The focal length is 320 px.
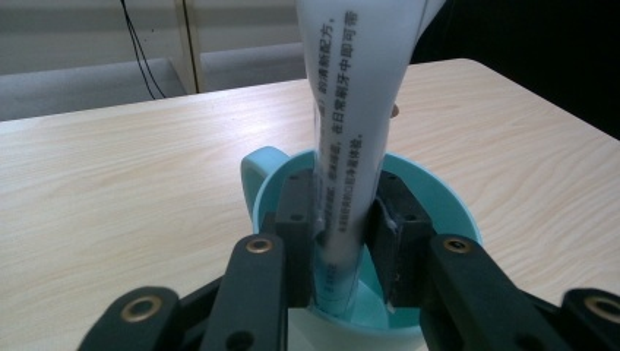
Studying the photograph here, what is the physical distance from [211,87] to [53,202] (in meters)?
1.44

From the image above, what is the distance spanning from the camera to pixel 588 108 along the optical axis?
2.721ft

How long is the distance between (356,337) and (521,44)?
1.12 meters

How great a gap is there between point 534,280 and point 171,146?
1.014 feet

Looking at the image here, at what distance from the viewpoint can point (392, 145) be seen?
324 millimetres

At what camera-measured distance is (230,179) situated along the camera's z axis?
0.27 m

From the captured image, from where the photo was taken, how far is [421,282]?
0.08 meters

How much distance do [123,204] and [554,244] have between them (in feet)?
1.10

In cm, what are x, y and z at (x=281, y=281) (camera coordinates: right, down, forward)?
(-0.6, 2.0, 6.1)

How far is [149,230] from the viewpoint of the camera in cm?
22.3

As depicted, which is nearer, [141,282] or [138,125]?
[141,282]

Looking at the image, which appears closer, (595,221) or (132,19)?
(595,221)

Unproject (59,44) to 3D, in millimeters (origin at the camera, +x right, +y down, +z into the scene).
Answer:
(-882, -461, 1107)

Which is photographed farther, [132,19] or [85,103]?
[85,103]

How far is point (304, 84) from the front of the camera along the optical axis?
0.39 m

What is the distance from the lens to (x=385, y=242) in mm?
81

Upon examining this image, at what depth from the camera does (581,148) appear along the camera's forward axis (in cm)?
35.4
